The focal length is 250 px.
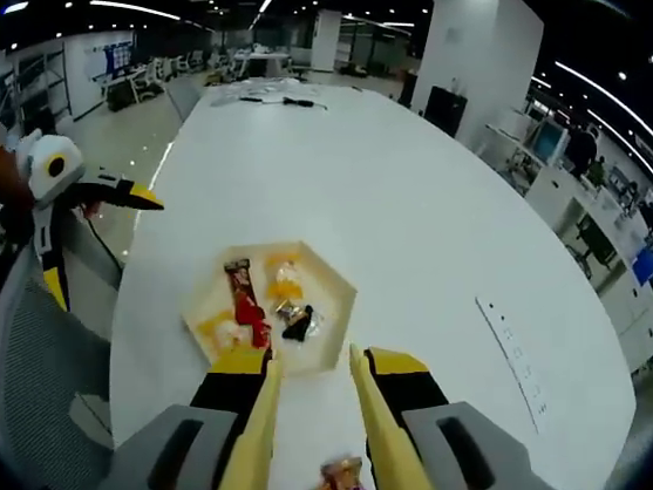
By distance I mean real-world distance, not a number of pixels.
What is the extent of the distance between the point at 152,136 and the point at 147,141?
0.16 meters

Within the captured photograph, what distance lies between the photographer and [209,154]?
23.09 inches

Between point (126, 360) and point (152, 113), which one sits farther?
point (152, 113)

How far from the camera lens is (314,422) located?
224mm

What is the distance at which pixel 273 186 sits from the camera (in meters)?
0.51

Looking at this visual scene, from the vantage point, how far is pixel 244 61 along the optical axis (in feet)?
12.97

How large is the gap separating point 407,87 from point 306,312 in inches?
140.61

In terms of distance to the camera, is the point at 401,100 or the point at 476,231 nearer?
the point at 476,231

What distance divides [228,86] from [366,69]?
16.449ft

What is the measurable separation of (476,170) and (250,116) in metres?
0.89

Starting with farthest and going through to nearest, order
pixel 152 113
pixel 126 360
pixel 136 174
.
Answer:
1. pixel 152 113
2. pixel 136 174
3. pixel 126 360

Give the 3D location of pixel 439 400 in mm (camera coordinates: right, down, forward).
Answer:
(36, 49, 61)

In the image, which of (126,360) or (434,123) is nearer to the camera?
(126,360)

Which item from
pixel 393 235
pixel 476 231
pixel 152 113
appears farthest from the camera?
pixel 152 113

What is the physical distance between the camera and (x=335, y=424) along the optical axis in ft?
0.74

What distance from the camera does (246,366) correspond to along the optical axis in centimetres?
8.4

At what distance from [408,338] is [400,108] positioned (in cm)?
139.6

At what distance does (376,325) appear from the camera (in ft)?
1.06

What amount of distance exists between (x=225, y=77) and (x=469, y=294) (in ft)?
19.05

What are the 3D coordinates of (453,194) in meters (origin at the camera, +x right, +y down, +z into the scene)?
(0.354, -0.141, 0.619)

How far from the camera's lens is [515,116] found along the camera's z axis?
1.61m

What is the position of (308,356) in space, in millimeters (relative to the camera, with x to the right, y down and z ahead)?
(-20, 134, 275)

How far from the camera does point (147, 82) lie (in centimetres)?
347.2
